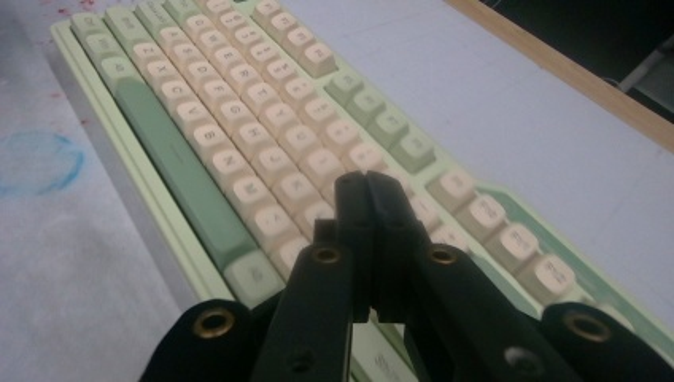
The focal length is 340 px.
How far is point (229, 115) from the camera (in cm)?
17.6
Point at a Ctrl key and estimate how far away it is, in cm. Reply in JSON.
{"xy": [251, 276], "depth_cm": 13.2}
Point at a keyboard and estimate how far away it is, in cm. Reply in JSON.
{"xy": [239, 115], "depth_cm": 17.7}
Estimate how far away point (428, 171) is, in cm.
17.8
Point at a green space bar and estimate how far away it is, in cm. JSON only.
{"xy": [228, 242], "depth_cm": 13.8}
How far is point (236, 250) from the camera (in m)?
0.14
